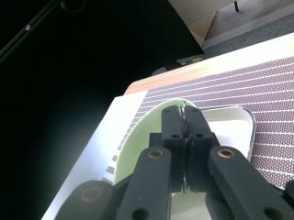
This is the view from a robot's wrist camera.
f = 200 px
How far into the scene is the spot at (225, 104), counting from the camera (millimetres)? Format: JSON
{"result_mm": 254}

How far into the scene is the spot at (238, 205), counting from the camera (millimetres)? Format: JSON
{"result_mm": 49}

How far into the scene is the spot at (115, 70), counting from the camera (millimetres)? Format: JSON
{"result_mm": 1416}

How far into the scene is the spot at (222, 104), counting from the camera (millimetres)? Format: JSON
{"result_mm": 257}

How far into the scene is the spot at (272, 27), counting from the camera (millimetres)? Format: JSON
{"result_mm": 1213}

